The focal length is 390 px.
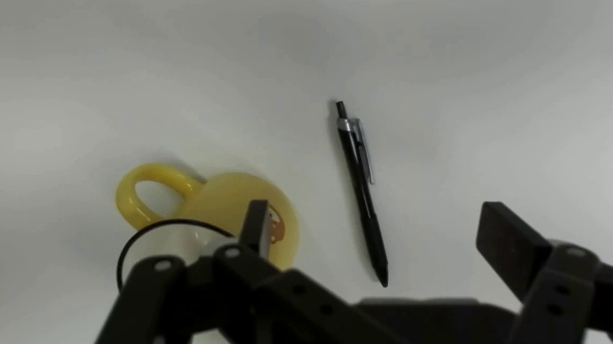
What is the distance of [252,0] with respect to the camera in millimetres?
238

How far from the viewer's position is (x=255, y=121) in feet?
0.872

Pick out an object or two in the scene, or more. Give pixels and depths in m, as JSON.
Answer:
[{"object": "pen", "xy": [360, 188], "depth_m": 0.265}, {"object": "cup", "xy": [227, 199], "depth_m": 0.252}]

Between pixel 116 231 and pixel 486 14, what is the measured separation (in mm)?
312

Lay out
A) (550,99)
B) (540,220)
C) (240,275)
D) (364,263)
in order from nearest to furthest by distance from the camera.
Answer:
(240,275), (550,99), (540,220), (364,263)

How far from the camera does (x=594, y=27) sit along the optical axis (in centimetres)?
21.0

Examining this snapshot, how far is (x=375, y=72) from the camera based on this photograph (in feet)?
0.787

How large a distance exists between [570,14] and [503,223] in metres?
0.143

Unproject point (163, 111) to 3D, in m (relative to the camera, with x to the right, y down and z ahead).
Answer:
(-0.101, -0.043, 0.277)

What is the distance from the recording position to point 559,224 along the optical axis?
0.253m

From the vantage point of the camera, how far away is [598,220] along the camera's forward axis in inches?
9.72

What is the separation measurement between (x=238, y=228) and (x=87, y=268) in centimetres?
20.3

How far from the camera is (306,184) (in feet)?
0.905

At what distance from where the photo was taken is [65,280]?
361 mm

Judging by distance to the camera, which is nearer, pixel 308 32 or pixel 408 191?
pixel 308 32

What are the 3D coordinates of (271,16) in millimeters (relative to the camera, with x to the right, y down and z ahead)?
(-22, -96, 240)

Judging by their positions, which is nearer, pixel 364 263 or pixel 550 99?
pixel 550 99

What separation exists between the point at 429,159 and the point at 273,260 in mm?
118
